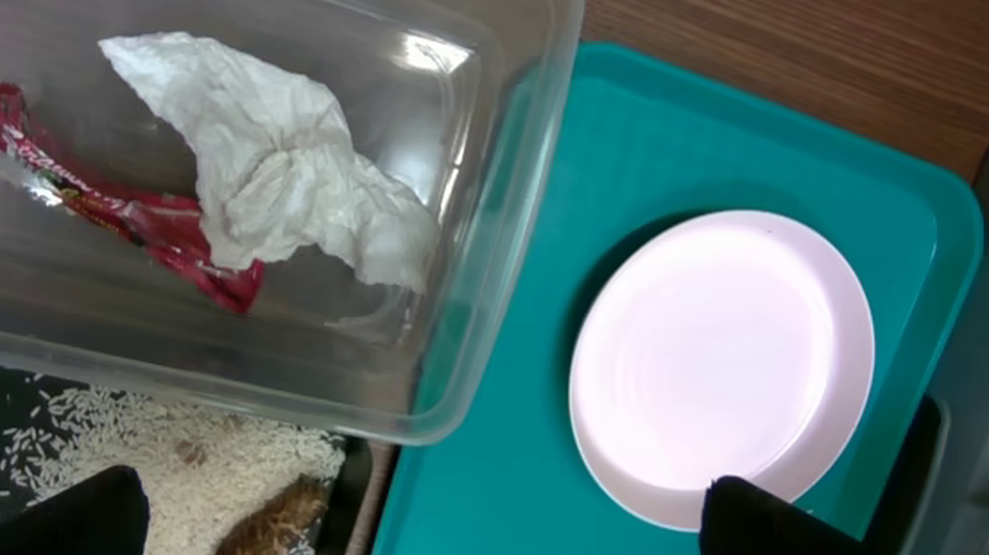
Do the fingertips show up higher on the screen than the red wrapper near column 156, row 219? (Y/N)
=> N
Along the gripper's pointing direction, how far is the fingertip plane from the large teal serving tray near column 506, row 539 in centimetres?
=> Around 17.5 cm
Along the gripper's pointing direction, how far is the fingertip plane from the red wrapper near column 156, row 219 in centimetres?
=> Around 17.2 cm
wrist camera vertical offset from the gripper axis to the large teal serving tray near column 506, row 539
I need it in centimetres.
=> Down by 21.2 cm
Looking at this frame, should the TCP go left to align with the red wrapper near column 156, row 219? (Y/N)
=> Y
